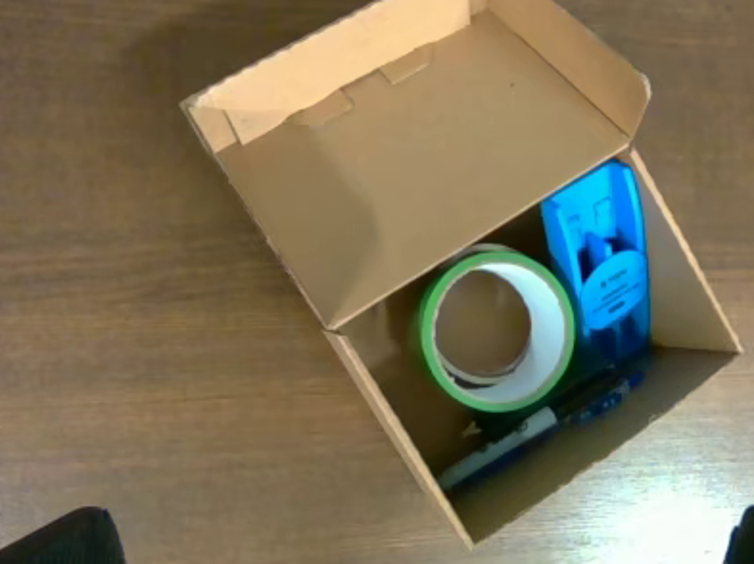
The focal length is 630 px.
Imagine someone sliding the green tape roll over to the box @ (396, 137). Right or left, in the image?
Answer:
left
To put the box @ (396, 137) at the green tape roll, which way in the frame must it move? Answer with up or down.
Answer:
down
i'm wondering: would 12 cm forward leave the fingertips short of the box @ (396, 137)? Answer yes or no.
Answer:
yes
